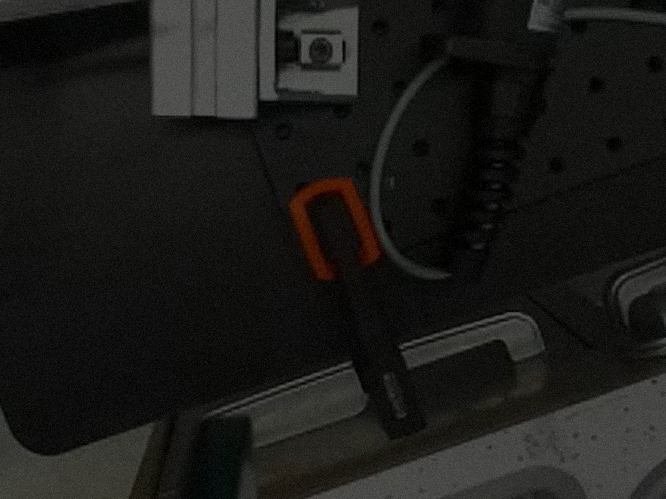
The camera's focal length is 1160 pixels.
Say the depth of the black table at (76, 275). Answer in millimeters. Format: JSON {"result_mm": 486}
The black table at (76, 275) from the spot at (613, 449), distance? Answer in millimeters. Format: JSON {"result_mm": 327}
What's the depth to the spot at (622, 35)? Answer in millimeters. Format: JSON {"result_mm": 469}
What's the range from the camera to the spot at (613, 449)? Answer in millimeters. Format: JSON {"result_mm": 649}
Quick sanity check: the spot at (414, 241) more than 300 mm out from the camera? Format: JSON {"result": true}
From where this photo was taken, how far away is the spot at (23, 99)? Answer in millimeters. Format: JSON {"result_mm": 474}
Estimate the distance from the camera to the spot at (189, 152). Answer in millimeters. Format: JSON {"result_mm": 479}
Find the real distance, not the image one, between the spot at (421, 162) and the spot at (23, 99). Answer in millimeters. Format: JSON {"result_mm": 161}
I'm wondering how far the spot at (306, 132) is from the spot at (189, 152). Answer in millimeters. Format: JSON {"result_mm": 49}
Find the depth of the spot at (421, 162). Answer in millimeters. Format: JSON {"result_mm": 474}
